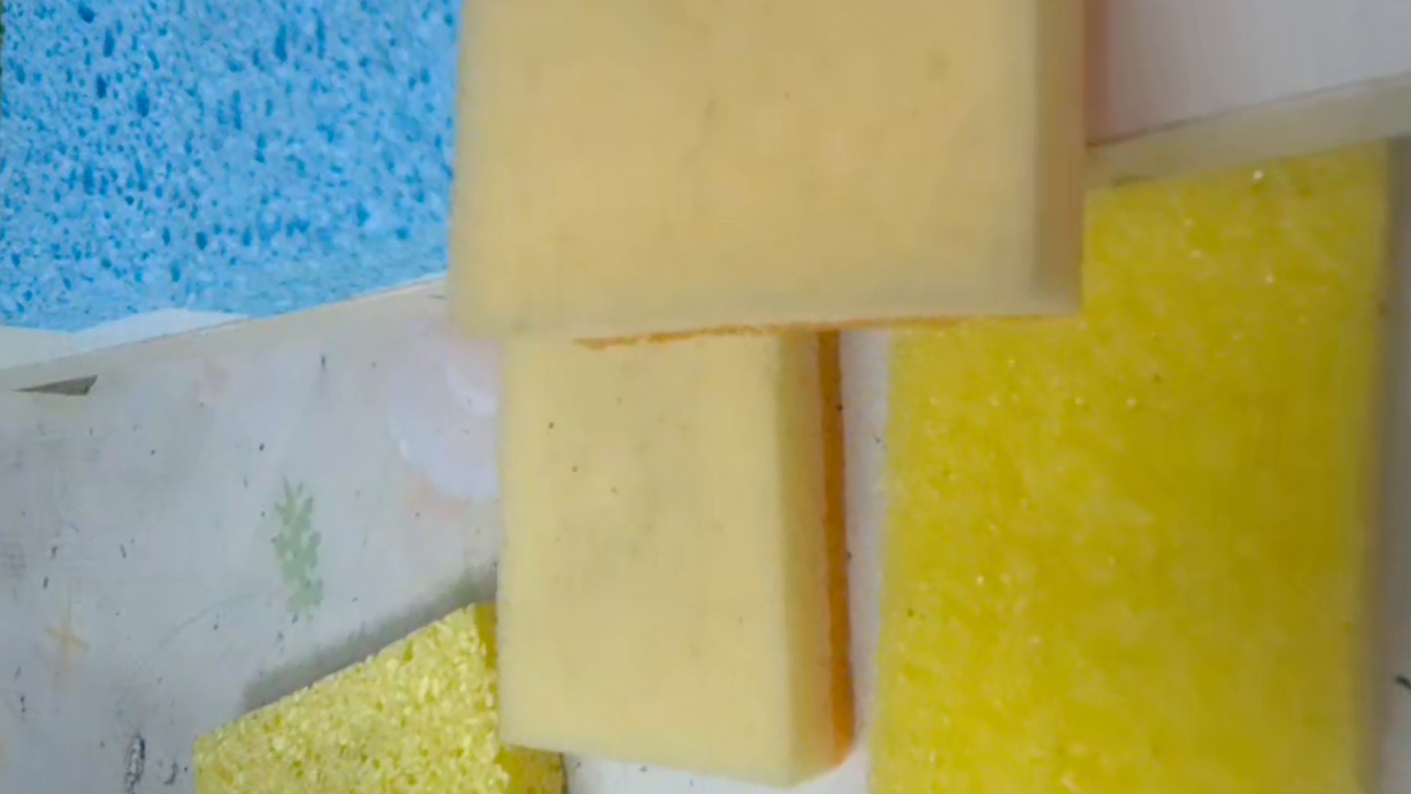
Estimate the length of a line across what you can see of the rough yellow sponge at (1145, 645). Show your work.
Physical span ≈ 6.7 cm
Endpoints: (878, 641), (1369, 650)
Apparent span = sqrt((1369 - 878)^2 + (650 - 641)^2) = 491 px
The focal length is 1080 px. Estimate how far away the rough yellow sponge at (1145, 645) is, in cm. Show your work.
Distance = focal length * physical span / apparent span = 1080 * 6.7 / 491 = 14.7 cm
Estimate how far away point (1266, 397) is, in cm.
13.4
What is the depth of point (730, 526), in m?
0.179
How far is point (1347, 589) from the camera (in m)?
0.128
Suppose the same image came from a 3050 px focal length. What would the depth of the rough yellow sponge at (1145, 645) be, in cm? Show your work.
Distance = focal length * physical span / apparent span = 3050 * 6.7 / 491 = 41.6 cm
